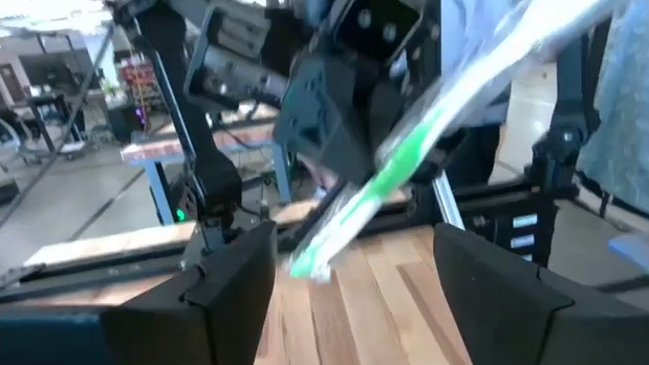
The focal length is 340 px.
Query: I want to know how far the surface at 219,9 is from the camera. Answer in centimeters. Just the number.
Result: 17.8
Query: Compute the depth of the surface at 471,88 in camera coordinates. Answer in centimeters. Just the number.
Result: 10.3
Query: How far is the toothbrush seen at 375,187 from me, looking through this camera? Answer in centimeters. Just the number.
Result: 13.8
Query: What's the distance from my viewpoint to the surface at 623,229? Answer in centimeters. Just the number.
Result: 186.7
